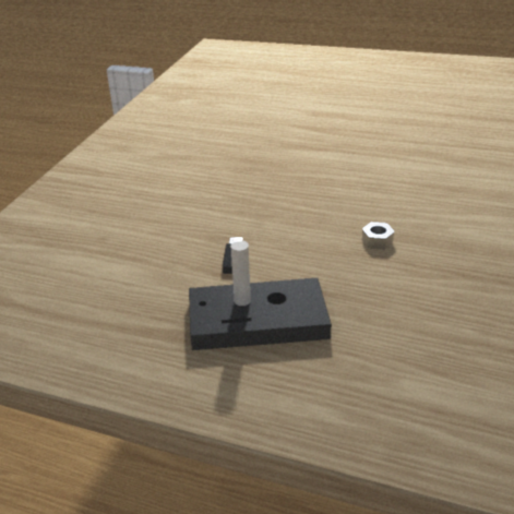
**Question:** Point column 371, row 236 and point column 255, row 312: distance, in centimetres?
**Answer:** Roughly 16 cm.

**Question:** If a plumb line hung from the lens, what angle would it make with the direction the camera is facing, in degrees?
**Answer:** Roughly 55 degrees.

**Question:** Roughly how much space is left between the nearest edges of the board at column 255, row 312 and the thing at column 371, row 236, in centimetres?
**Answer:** Roughly 8 cm.

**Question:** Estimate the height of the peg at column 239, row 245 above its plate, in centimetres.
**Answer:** Roughly 6 cm.

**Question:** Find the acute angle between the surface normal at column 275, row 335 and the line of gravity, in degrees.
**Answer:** Roughly 90 degrees.

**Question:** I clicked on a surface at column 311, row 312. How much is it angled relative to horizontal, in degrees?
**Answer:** Roughly 0 degrees.

